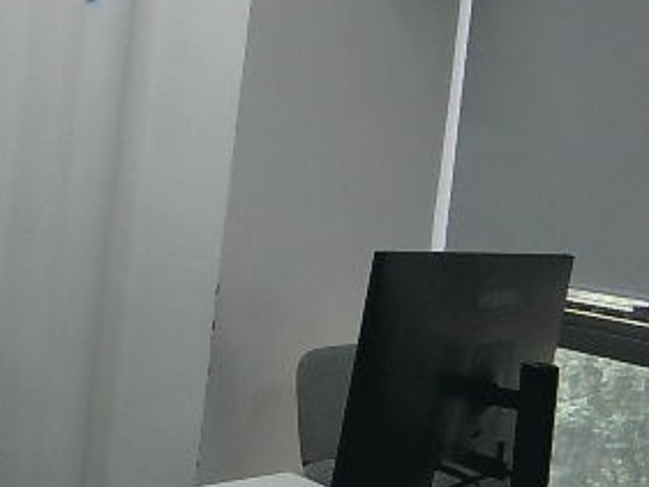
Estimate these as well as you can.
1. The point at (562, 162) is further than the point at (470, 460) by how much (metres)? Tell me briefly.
by 1.61 m
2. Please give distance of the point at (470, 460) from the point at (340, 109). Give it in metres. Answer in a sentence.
They're about 1.57 m apart.
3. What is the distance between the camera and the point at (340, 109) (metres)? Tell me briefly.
Looks like 2.70 m.
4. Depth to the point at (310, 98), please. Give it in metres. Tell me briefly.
Depth: 2.61 m.
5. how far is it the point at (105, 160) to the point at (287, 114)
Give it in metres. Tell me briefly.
0.48 m
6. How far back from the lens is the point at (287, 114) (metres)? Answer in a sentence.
Its depth is about 2.56 m.
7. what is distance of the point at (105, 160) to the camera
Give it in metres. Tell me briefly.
Approximately 2.65 m.
